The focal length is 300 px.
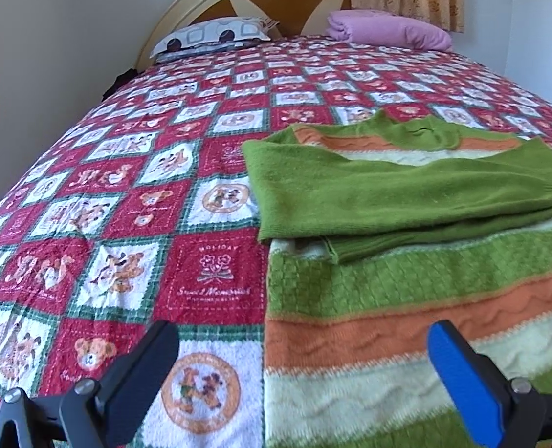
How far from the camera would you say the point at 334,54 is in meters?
0.914

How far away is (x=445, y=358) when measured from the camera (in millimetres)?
84

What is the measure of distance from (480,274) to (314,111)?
0.351m

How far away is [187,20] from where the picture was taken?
4.587 feet

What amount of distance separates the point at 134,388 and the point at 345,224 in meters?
0.177

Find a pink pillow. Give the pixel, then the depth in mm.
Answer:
[387,31], 1051 mm

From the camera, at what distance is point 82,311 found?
20.1 centimetres

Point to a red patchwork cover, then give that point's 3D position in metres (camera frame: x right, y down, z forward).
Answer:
[114, 221], at (-0.178, -0.004, 0.294)

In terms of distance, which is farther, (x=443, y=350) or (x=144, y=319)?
(x=144, y=319)

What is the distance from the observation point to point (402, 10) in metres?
1.322

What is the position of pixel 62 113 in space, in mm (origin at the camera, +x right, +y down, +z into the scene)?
(-1318, -684, 1403)

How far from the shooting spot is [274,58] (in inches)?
35.77

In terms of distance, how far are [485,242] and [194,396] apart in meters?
0.240

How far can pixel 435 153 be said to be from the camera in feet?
1.058

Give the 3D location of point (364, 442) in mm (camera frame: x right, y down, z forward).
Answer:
(42, 107, 114)

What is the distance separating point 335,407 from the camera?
5.14 inches

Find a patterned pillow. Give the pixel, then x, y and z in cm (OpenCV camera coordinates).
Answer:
(211, 35), at (-31.9, -89.2, 119.8)

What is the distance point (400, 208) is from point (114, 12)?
6.750 ft

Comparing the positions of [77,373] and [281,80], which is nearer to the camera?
[77,373]
